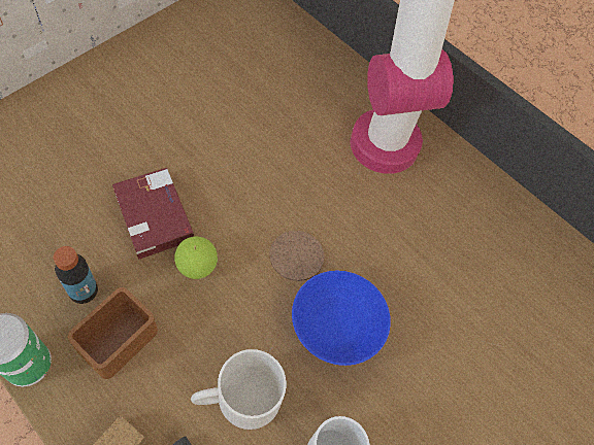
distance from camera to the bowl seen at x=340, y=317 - 925 mm.
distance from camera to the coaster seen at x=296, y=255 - 965 mm.
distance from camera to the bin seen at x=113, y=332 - 878 mm.
